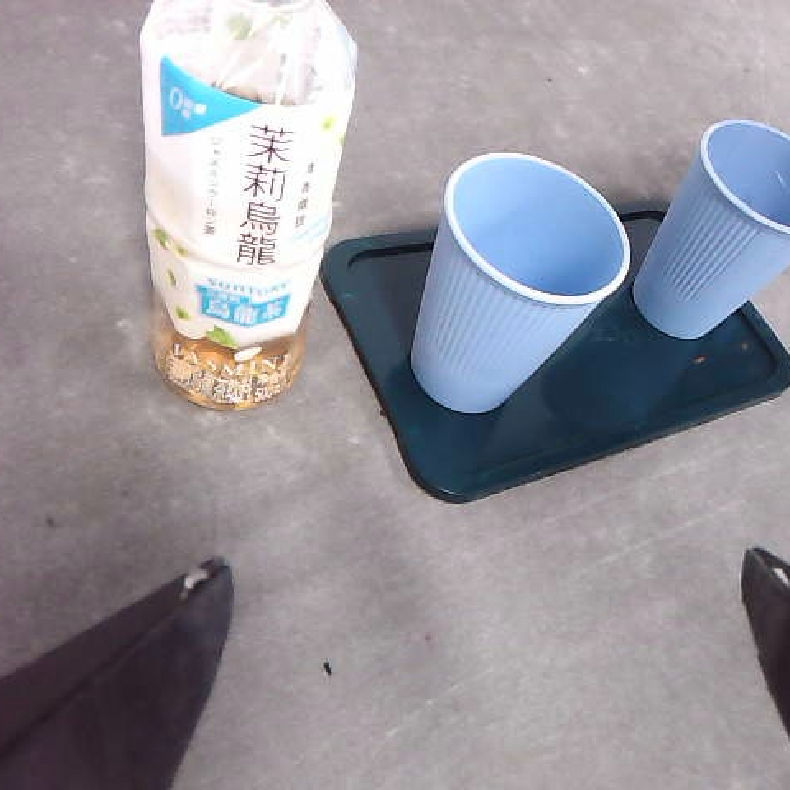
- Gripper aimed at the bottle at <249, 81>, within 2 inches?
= no
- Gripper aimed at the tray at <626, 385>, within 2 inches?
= no
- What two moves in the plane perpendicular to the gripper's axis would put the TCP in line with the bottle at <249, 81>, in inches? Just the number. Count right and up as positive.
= [-2.7, 3.2]
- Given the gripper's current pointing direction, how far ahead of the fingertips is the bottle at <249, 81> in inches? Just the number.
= 5.0
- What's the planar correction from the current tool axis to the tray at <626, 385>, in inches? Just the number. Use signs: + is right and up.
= [3.1, -3.0]
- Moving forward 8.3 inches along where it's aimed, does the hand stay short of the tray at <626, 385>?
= yes
